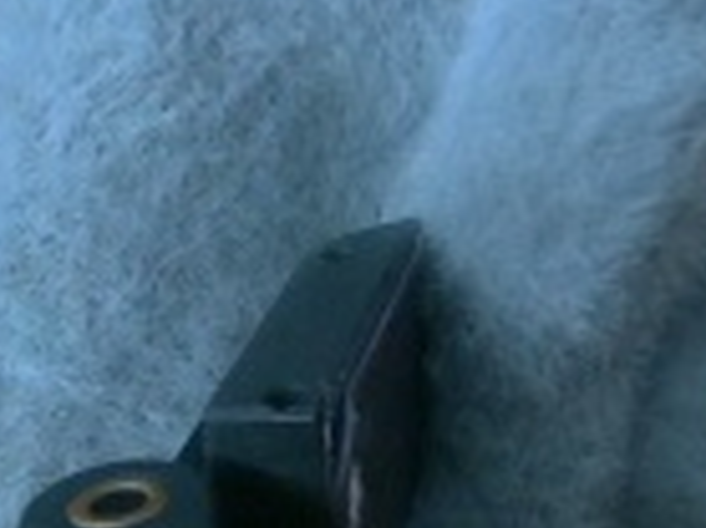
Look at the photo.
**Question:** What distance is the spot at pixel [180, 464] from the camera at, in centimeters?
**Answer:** 7.4 centimeters

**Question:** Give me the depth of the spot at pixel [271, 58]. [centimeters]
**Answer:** 13.8 centimeters

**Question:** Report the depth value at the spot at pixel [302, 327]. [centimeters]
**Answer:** 8.6 centimeters

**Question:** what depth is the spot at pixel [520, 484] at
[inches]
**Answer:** 3.8 inches

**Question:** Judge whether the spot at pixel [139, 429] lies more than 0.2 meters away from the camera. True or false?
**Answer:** false

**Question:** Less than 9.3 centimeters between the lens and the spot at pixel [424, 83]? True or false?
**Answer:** false

